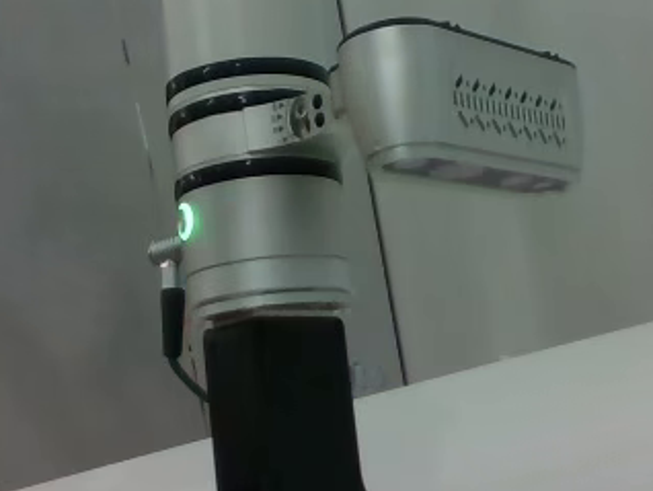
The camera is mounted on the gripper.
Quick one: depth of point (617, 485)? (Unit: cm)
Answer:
Somewhere near 68.5 centimetres.
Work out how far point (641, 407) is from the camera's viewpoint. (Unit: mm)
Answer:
786 millimetres from the camera.
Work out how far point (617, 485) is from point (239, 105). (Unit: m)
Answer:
roughly 0.372 metres
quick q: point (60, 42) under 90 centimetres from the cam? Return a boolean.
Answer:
false
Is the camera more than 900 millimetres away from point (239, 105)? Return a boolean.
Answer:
false
